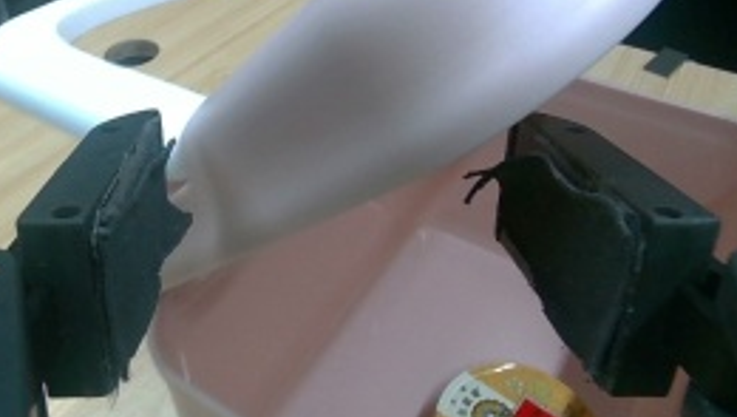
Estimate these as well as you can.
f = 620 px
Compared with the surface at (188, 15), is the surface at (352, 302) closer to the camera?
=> Yes.
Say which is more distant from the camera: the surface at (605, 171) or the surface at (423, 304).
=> surface at (423, 304)
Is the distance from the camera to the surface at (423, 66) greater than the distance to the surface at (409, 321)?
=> No.
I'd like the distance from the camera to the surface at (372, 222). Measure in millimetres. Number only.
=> 347
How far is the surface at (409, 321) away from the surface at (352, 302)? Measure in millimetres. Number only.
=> 32
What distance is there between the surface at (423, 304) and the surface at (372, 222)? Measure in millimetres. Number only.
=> 53
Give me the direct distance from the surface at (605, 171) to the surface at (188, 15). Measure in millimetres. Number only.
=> 567
